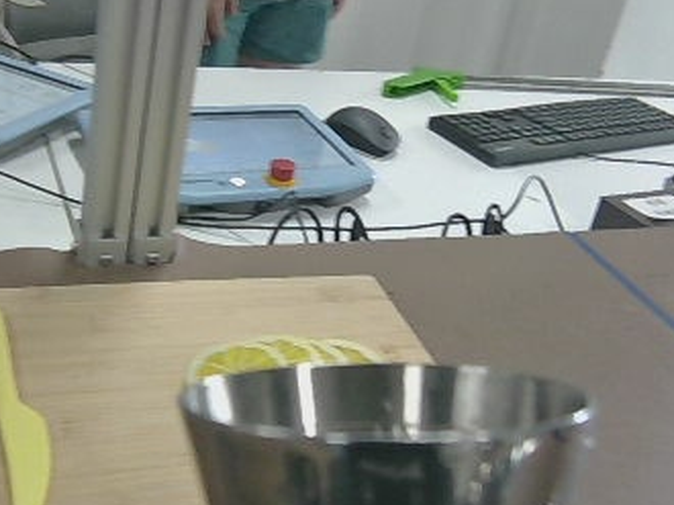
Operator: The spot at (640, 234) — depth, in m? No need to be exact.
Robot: around 0.88 metres
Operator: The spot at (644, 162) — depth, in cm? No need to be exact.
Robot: around 135 centimetres
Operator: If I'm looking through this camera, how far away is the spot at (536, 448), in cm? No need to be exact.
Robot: around 21 centimetres
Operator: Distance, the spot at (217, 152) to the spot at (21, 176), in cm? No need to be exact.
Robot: around 21 centimetres
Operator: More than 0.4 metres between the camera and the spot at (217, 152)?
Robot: yep
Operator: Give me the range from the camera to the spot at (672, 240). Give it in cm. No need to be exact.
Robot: around 88 centimetres
